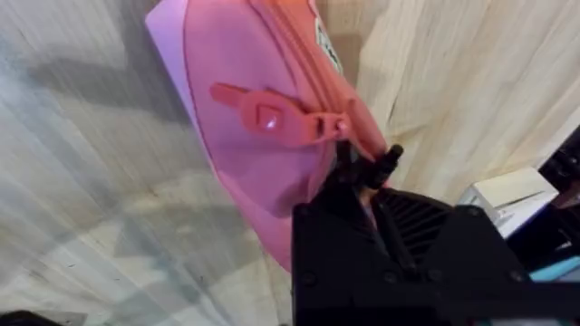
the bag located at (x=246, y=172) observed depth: 20.5 centimetres.
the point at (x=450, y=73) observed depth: 27.6 centimetres.
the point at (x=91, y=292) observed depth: 34.7 centimetres.
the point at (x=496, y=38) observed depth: 26.2 centimetres.
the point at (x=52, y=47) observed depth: 16.1 centimetres.
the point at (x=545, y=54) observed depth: 30.0 centimetres.
